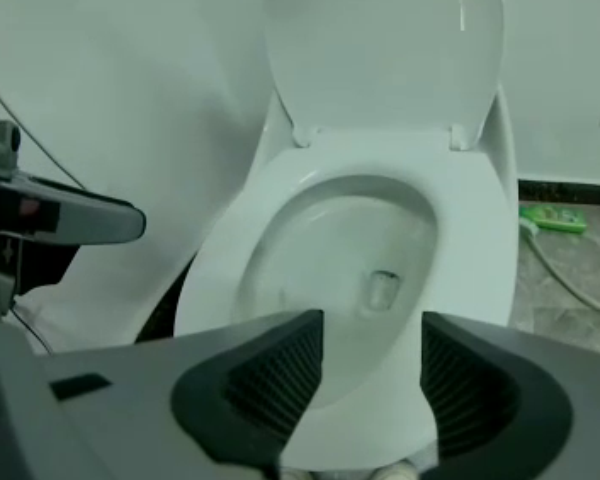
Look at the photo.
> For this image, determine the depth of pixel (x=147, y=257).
Looks like 0.788 metres.
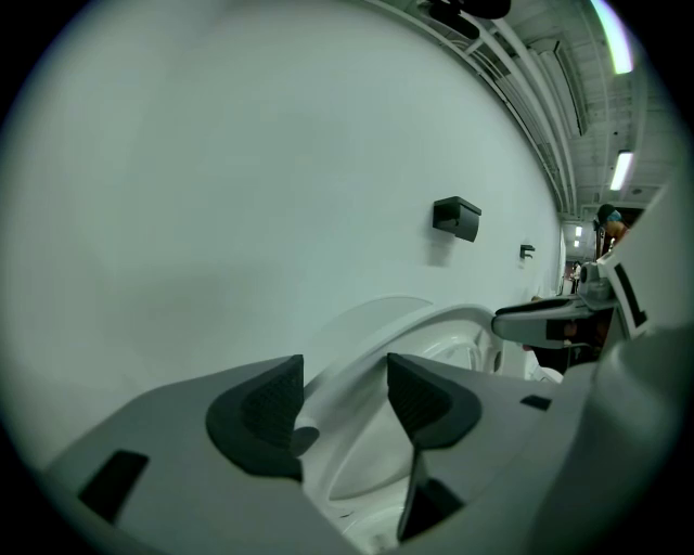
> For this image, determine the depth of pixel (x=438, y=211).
Looks like 0.532 metres.
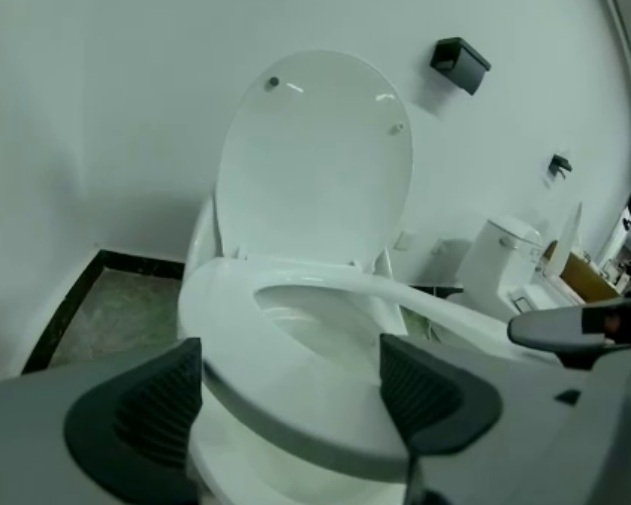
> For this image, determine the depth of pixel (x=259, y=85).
Looks like 0.292 metres.
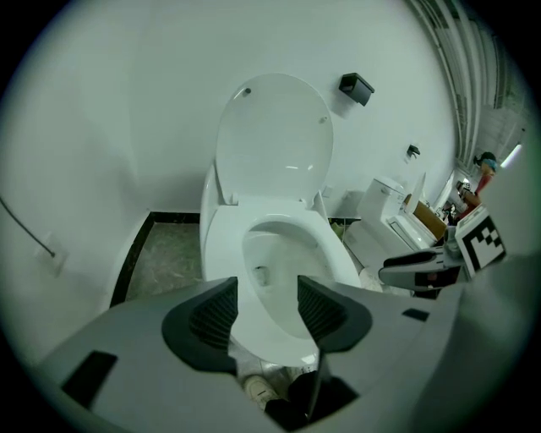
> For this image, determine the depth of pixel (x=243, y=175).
Looks like 0.360 metres.
